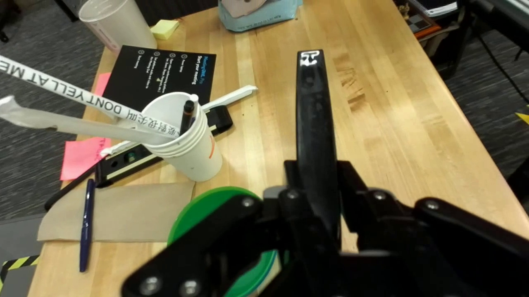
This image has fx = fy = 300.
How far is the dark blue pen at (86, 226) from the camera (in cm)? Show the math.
True size ≈ 13.8 cm
Endpoints: (82, 272), (92, 178)
Size in pixels = √((92 - 82)² + (272 - 178)²) = 95 px
Depth = focal length × true size / size in pixels = 300 × 13.8 / 95 = 43.6 cm
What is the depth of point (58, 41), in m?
3.077
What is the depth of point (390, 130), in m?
0.397
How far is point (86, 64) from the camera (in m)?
2.706
